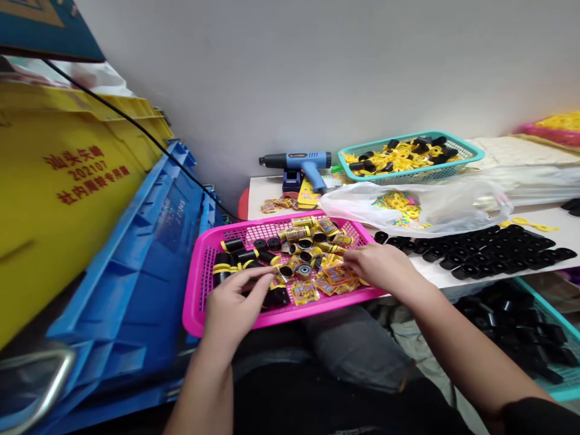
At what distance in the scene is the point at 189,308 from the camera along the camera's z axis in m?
0.307

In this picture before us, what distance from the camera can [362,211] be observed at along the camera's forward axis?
1.370 ft

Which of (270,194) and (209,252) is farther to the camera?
(270,194)

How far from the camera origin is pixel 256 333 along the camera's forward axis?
16.13 inches

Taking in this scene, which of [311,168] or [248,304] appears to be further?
[311,168]

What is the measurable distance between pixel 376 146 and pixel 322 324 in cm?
69.3

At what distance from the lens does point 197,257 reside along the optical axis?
0.385 metres

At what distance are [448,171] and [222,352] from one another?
708 mm

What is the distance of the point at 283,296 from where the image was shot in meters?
0.347

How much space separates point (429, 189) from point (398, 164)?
129 mm

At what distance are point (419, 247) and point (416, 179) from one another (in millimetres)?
271

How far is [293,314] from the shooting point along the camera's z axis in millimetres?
276

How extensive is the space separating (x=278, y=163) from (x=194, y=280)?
1.709ft

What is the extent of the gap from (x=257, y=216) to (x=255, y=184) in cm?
21.6

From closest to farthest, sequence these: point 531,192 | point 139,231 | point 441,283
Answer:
point 139,231 → point 441,283 → point 531,192

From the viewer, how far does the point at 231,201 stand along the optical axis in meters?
0.815

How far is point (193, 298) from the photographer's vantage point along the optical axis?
32.1cm

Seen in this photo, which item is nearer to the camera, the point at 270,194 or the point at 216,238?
the point at 216,238

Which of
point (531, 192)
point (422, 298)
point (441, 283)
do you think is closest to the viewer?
point (422, 298)

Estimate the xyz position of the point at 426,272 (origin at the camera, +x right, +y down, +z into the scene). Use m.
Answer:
(0.309, 0.165, 0.400)

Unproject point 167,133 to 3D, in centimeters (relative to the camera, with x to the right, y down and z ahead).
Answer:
(-30.2, -27.5, 50.8)

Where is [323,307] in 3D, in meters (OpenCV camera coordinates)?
(0.051, 0.178, 0.278)

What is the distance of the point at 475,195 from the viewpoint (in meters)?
0.392
